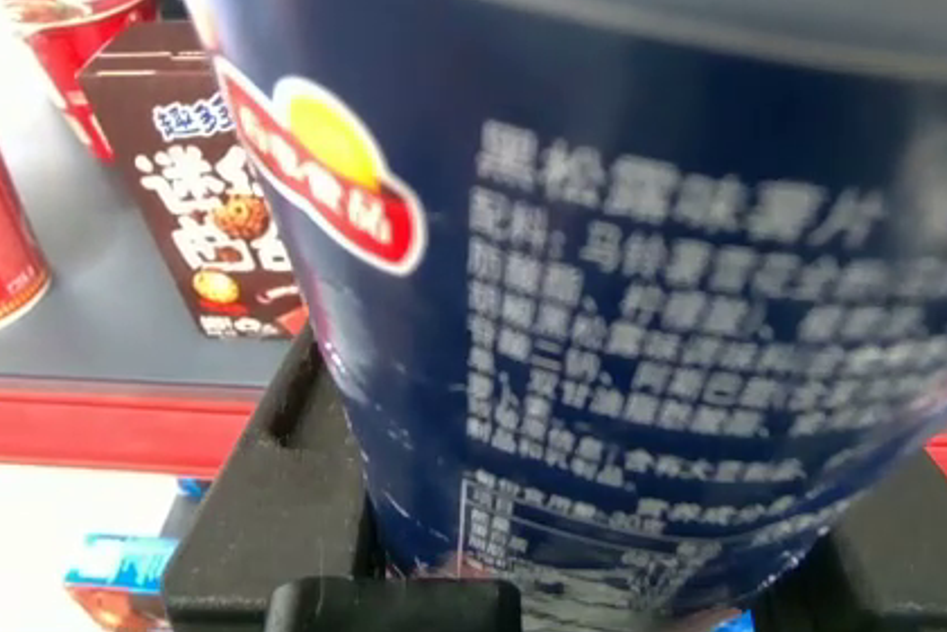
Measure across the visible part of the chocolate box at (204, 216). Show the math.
Actual span ≈ 14.9 cm
Edge pixels: (128, 30), (253, 335)
Span in pixels = √((253 − 128)² + (335 − 30)²) = 330 px
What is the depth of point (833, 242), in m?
0.04
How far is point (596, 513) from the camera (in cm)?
6.2
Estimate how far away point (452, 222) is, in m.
0.04
